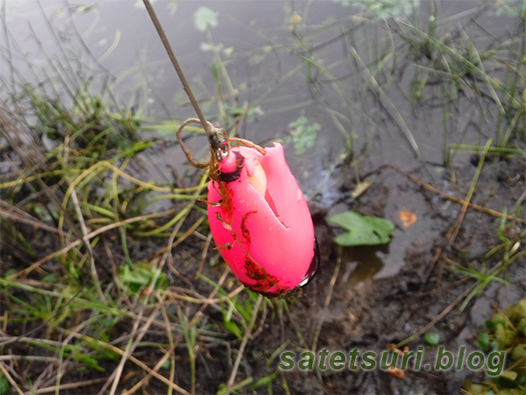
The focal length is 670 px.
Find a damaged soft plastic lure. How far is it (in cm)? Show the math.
Position in the image: (258, 215)
Edges: (210, 124), (293, 292)
Size in the image = √((293 − 210)² + (292 − 124)²) = 187 px
True size ≈ 5.6 cm
Depth = focal length × true size / size in the image = 670 × 5.6 / 187 = 20.1 cm
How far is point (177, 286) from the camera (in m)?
0.263
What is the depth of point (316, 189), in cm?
27.1
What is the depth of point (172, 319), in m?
0.255
